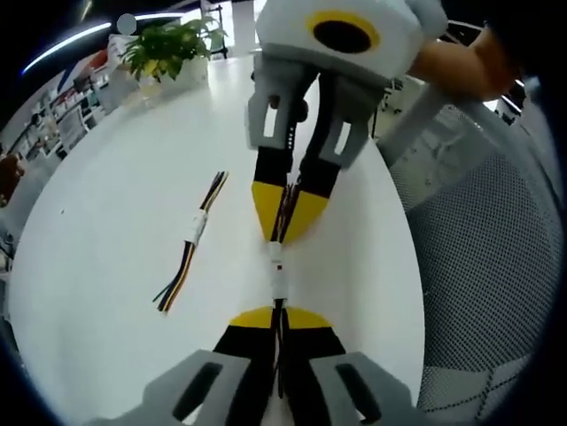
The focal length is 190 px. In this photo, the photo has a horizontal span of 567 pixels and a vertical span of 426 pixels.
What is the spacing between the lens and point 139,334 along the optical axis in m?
0.105

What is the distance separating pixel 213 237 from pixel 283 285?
0.246 ft

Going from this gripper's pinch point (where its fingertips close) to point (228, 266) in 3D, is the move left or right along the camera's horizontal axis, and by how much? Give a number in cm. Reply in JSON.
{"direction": "left", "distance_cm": 4.1}

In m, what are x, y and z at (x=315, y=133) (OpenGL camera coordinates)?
(0.023, 0.058, -0.114)

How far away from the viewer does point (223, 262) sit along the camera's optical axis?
14.9 cm

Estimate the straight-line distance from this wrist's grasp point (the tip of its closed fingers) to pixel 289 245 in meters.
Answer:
0.047

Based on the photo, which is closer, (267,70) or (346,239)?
(267,70)

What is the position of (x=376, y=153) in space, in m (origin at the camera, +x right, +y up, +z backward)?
(0.145, 0.101, -0.245)

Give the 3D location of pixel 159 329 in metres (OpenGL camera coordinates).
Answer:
(-0.101, -0.090, -0.111)

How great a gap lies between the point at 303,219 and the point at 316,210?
1.2 centimetres

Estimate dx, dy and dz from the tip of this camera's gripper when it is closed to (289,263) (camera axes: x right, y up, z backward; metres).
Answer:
(0.009, 0.016, -0.026)

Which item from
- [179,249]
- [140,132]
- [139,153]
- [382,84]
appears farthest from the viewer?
[140,132]

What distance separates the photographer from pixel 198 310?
12.4 centimetres

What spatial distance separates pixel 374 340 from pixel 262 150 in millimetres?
161

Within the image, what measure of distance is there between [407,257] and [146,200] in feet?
0.985

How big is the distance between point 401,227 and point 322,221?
0.091 metres

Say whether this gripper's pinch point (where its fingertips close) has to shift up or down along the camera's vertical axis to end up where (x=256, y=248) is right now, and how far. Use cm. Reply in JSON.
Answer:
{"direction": "up", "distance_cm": 2.7}

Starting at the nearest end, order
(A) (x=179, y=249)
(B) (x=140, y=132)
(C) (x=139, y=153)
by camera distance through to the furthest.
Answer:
(A) (x=179, y=249)
(C) (x=139, y=153)
(B) (x=140, y=132)

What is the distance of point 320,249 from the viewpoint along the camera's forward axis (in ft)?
0.514

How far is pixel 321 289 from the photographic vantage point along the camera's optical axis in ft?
0.450

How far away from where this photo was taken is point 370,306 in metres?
0.127

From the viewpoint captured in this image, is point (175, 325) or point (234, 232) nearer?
point (175, 325)

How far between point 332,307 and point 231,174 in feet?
0.569

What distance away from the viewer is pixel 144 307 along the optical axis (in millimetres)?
119

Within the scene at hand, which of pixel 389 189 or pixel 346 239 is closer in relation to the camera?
pixel 346 239

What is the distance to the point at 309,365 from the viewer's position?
0.051 m

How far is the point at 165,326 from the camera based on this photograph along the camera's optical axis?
11.3 cm
